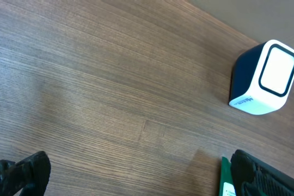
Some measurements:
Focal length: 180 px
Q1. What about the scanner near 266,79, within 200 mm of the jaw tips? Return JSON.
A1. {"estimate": false}

